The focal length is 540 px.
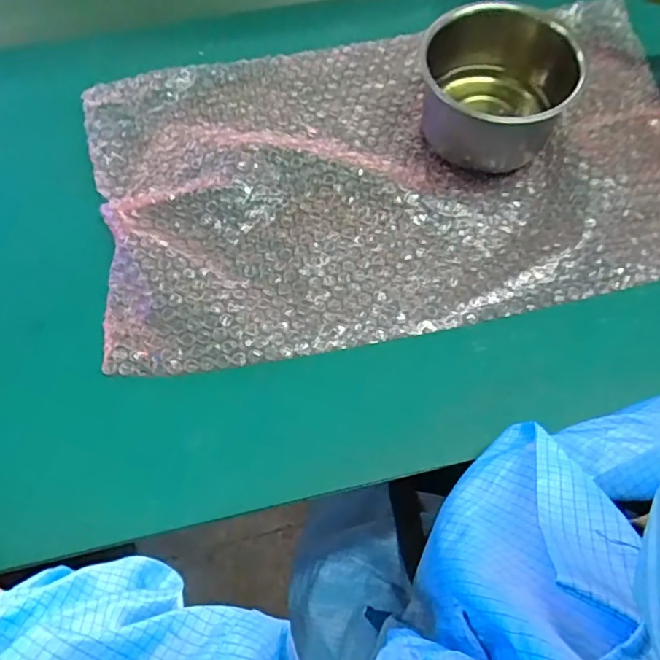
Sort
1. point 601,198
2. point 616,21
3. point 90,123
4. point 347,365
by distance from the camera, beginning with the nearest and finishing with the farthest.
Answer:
point 347,365 → point 601,198 → point 90,123 → point 616,21

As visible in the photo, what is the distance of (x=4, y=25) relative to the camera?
53.0cm

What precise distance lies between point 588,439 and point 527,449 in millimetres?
47

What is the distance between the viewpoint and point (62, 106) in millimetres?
483

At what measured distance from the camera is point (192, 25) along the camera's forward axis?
529 millimetres

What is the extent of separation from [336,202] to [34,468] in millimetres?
291

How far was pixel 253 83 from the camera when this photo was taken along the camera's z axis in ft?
1.615

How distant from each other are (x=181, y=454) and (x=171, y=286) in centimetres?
12.0

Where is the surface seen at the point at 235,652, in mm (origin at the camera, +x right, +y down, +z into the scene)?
(-39, 135, 221)

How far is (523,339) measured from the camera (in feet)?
1.267

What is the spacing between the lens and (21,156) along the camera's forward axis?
1.520ft

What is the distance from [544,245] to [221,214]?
9.85 inches

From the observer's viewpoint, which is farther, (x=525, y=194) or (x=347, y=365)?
(x=525, y=194)

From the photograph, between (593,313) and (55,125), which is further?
(55,125)

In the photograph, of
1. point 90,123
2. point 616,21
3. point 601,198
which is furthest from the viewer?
point 616,21

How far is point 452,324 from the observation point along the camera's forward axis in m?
0.392

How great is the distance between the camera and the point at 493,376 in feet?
1.230

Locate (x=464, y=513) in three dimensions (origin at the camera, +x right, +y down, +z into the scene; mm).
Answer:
(72, 98, 282)

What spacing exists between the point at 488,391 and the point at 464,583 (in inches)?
6.09

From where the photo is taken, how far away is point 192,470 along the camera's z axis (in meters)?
0.352

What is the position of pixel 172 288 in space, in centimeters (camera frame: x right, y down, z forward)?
(-11.3, -3.0, 39.1)

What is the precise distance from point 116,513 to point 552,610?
263mm

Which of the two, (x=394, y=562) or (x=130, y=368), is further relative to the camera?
(x=394, y=562)
